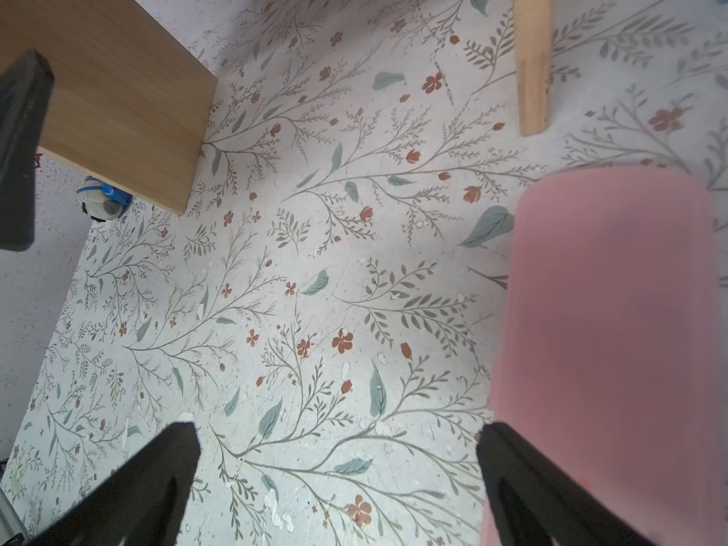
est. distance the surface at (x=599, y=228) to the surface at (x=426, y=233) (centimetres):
9
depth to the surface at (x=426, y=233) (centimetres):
22
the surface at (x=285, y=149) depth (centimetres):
31
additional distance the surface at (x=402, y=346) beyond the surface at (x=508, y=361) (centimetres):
3
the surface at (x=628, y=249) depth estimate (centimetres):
16
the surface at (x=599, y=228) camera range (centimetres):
17
